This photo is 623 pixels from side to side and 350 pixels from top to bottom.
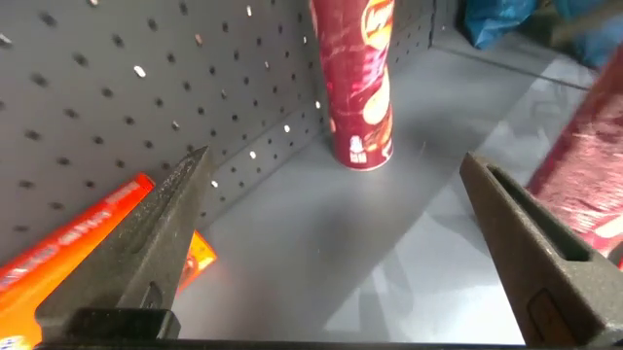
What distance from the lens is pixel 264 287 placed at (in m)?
0.277

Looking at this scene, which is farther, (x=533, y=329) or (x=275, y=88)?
(x=275, y=88)

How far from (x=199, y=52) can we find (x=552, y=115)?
0.385 m

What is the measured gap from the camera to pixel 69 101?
0.654 ft

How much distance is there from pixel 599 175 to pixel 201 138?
27.5 cm

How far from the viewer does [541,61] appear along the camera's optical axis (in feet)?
1.372

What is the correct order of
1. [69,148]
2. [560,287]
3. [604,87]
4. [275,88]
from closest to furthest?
1. [560,287]
2. [604,87]
3. [69,148]
4. [275,88]

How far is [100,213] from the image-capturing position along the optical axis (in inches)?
9.00

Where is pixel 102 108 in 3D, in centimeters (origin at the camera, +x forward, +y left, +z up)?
(21.5, 14.2, 4.8)

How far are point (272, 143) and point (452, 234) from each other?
7.74 inches

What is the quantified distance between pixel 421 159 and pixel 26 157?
331mm

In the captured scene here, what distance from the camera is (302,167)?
36.1 centimetres

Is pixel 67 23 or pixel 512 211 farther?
pixel 67 23

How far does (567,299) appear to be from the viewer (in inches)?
2.81

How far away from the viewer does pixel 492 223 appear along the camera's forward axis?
102 millimetres

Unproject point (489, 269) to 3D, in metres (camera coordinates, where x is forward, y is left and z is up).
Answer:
(0.262, -0.143, -0.074)

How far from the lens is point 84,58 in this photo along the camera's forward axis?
19.5 cm

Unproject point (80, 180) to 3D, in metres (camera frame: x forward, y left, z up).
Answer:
(0.226, 0.166, 0.000)

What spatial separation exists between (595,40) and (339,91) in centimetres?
34.3

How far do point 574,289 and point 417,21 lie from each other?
0.428 meters

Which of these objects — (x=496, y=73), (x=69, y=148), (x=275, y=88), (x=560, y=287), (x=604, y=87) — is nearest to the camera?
(x=560, y=287)

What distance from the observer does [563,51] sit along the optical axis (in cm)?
41.9

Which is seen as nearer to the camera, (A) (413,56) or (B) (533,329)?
(B) (533,329)
